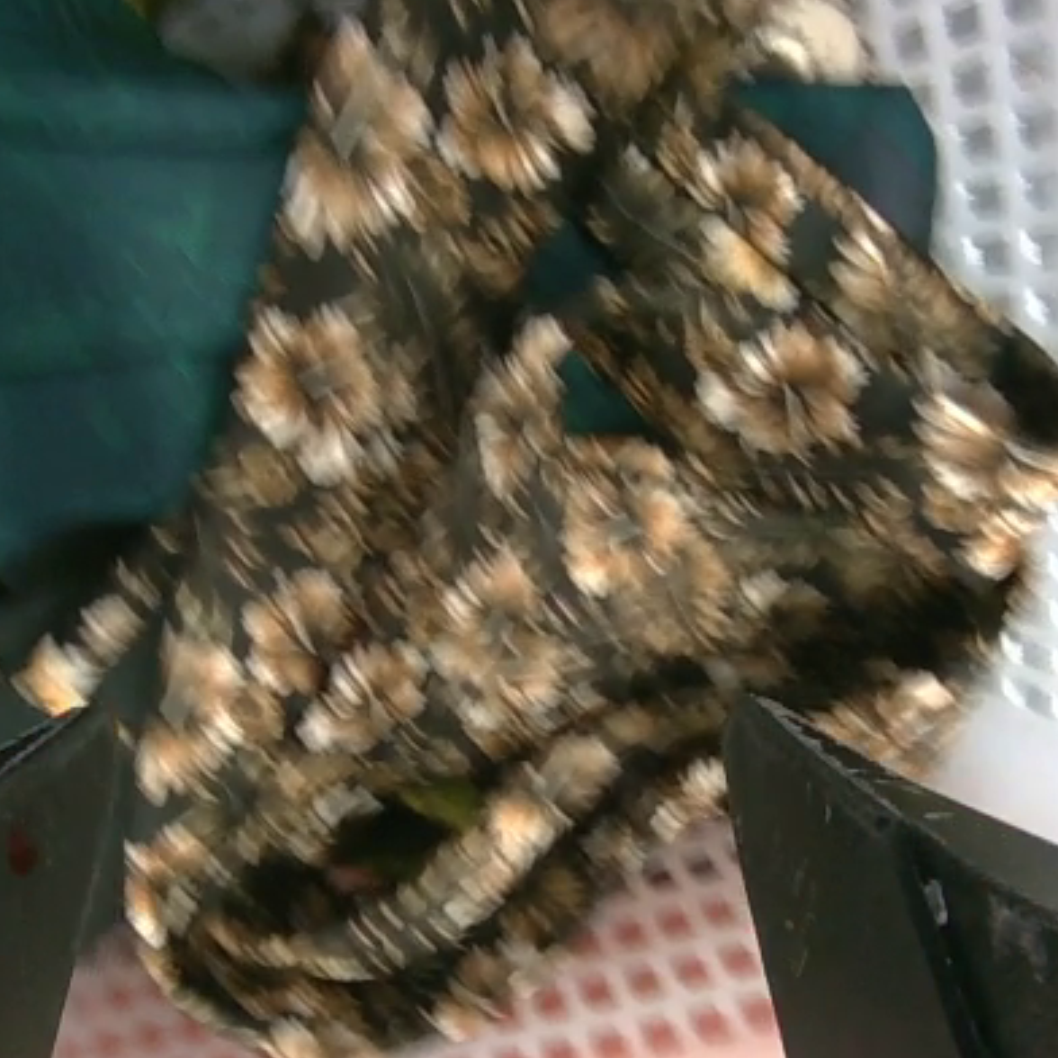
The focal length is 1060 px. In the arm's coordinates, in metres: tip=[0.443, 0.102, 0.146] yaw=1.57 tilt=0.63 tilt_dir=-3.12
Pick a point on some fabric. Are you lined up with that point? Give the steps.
Fabric: at (411, 587)
Going straight down, the gripper lands at: (425, 641)
Error right in the picture ≈ -0.002 m
Error up in the picture ≈ 0.010 m
Picture right, in the arm's axes = (cos(yaw), sin(yaw)) = (cos(1.57), sin(1.57)) = (0.001, 1.000)
Picture up, in the arm's axes = (-sin(yaw), cos(yaw)) = (-1.000, 0.001)
Move = error right · picture right + error up · picture up = -0.002 · (0.001, 1.000) + 0.010 · (-1.000, 0.001) = (-0.010, -0.002) m
Goal = tip + move = (0.443, 0.102) + (-0.010, -0.002) = (0.433, 0.100) m
Length of the move = √((-0.010)² + (-0.002)²) = 0.010 m
Lined up (within 0.02 m)? 0.010 < 0.02, so yes
